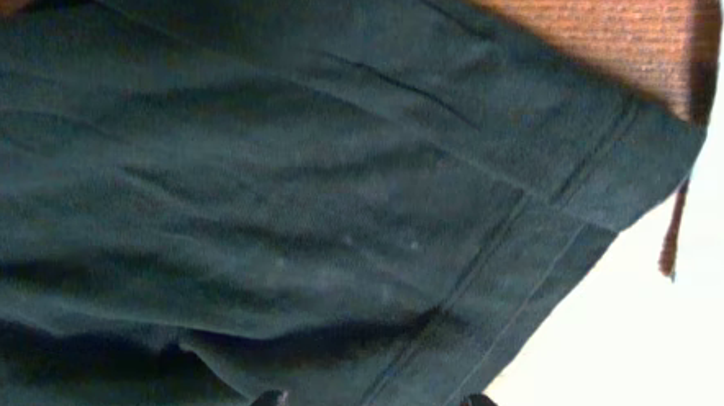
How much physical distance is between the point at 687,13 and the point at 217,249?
168 mm

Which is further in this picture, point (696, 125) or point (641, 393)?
point (641, 393)

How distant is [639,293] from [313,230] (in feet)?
0.375

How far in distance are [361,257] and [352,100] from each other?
54mm

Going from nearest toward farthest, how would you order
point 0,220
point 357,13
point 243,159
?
point 357,13
point 243,159
point 0,220

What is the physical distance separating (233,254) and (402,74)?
8.6 cm

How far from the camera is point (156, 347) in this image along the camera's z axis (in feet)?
0.688

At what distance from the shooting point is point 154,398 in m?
0.207

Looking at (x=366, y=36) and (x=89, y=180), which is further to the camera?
(x=89, y=180)

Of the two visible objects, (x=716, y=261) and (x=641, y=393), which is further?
(x=641, y=393)

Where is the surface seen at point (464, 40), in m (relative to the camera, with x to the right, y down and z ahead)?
(0.031, -0.048, 0.159)

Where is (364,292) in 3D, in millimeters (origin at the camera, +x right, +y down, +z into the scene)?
(1, 32, 188)

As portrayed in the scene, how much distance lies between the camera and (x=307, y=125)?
171mm

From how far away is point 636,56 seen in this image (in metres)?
0.159

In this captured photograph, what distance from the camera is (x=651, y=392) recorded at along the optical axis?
0.189 metres

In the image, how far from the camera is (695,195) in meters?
0.164

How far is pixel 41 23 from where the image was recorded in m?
0.168

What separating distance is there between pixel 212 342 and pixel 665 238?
0.164m

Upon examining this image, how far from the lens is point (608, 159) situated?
0.161 metres

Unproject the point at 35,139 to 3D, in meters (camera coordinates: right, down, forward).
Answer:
(-0.112, -0.022, 0.185)

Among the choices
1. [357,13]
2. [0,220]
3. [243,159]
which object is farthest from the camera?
[0,220]

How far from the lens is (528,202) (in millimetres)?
169

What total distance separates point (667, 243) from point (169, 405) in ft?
0.627
